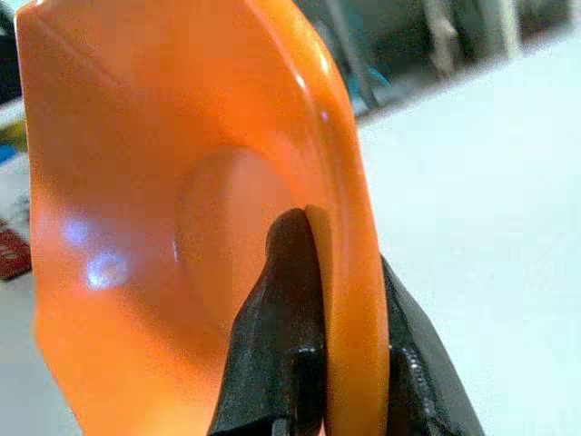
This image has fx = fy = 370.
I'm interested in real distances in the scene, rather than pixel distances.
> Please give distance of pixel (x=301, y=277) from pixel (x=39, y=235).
around 152 mm
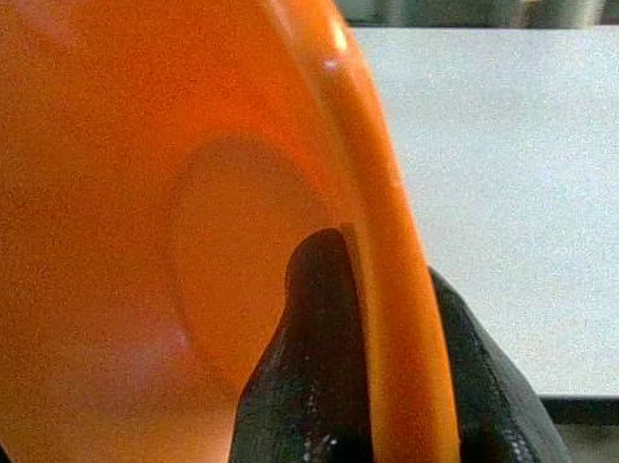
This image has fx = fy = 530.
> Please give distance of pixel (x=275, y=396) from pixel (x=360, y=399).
around 10 mm
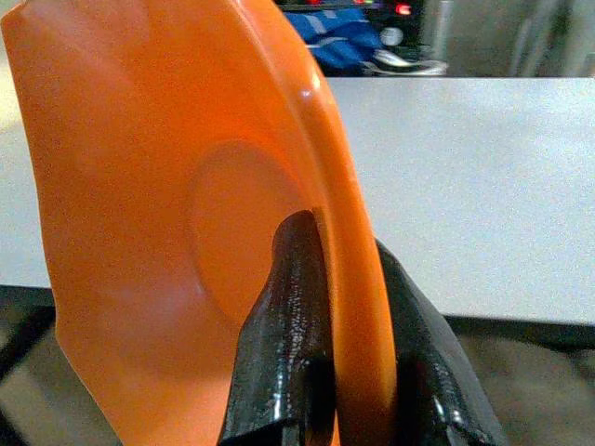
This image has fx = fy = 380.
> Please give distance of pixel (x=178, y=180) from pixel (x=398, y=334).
around 121 mm
